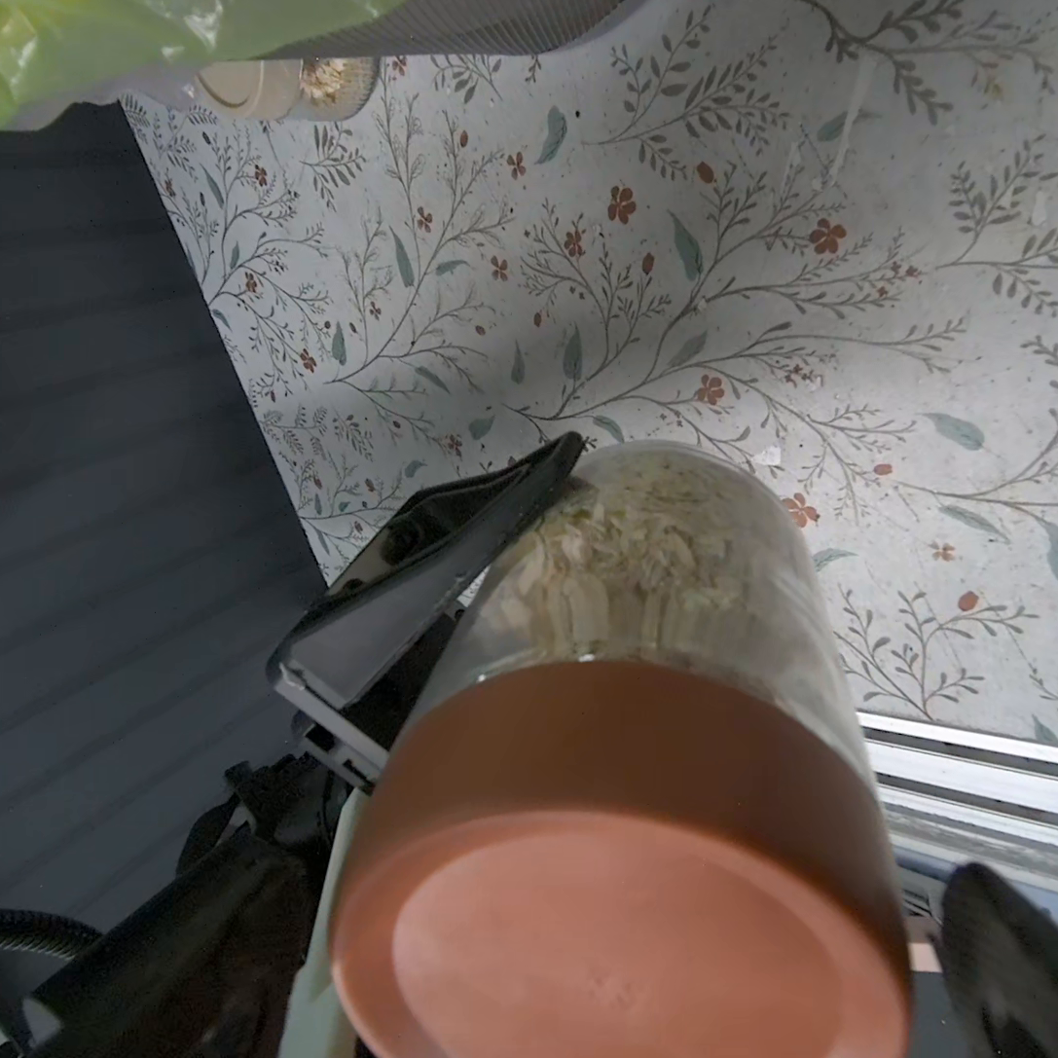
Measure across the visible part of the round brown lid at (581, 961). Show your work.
Actual size ≈ 7.2 cm
Endpoints: (334, 923), (907, 1012)
Apparent size = √((907 - 334)² + (1012 - 923)²) = 580 px
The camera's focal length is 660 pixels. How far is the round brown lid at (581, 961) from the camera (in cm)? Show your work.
Distance = focal length × actual size / apparent size = 660 × 7.2 / 580 = 8.2 cm
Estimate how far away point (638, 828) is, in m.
0.07
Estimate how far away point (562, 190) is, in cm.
34.2
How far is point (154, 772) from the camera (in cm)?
62.5
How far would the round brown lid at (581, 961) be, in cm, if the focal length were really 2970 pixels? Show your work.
Distance = focal length × actual size / apparent size = 2970 × 7.2 / 580 = 36.9 cm
